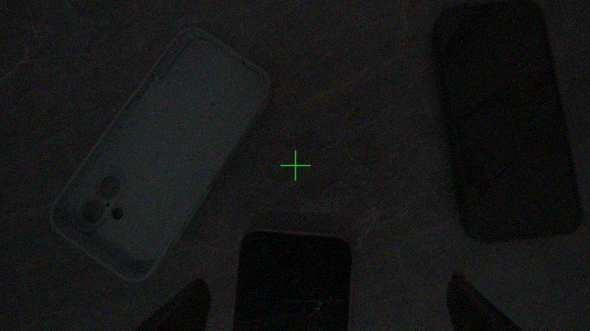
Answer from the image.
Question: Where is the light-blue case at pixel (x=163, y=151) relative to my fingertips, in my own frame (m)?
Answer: 0.108 m to the left, 0.018 m up and 0.084 m forward.

